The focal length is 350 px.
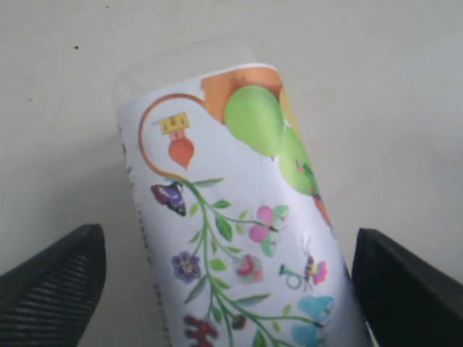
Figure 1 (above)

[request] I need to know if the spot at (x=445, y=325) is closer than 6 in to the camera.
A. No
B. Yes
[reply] B
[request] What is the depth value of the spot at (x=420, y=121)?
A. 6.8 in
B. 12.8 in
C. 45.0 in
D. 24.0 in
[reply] A
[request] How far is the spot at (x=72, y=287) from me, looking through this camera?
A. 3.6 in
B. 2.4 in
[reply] A
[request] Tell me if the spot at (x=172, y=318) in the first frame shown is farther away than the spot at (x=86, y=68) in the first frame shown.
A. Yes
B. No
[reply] B
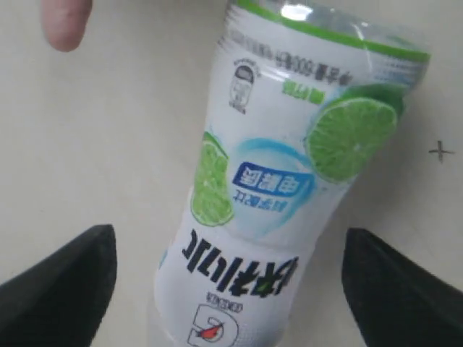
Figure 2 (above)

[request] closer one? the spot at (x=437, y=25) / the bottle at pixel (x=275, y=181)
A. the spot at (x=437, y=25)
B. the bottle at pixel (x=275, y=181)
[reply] B
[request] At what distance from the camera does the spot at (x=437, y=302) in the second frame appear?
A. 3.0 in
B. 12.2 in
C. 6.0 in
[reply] A
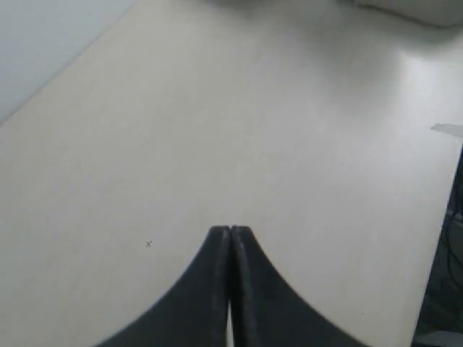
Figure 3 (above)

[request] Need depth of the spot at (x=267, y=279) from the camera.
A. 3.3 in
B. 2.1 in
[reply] A
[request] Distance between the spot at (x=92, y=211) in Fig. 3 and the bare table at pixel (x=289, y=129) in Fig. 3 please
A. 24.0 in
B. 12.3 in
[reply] B
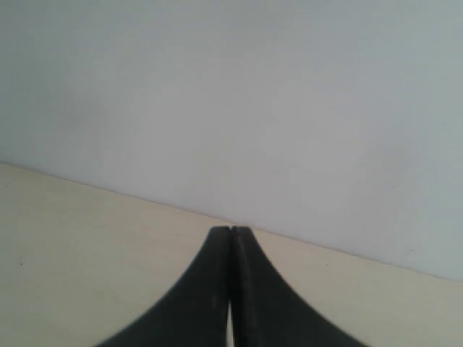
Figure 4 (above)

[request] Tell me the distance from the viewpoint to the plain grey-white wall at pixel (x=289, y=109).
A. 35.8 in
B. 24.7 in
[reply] B
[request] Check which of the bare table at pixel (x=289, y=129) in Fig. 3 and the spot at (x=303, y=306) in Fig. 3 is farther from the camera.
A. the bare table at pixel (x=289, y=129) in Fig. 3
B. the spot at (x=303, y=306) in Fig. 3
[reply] A
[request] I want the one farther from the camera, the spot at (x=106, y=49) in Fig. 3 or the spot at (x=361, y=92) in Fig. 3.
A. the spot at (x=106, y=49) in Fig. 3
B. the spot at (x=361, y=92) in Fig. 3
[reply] A
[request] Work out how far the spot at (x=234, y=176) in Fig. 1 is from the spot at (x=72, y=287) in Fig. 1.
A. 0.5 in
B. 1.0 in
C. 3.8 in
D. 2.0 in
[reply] D
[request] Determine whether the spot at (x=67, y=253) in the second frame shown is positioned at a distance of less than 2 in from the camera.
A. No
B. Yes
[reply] A
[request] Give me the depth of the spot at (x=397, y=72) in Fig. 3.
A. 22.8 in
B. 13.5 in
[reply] A
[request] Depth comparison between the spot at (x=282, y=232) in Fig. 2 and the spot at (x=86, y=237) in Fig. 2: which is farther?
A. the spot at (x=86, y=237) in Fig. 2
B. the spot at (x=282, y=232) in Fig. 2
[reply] B
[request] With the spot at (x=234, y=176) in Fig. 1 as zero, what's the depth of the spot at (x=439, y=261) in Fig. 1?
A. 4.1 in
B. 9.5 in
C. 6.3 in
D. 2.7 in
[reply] D
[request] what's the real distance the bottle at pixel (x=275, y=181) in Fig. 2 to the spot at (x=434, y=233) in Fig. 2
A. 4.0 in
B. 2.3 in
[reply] A
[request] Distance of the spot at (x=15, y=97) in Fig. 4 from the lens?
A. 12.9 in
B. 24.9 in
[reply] B
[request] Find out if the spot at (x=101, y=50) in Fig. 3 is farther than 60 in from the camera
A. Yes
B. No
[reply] B
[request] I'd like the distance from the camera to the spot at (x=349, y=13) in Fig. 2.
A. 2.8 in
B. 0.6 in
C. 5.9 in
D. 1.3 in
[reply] C
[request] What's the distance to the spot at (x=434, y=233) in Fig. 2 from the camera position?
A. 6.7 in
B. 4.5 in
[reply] A
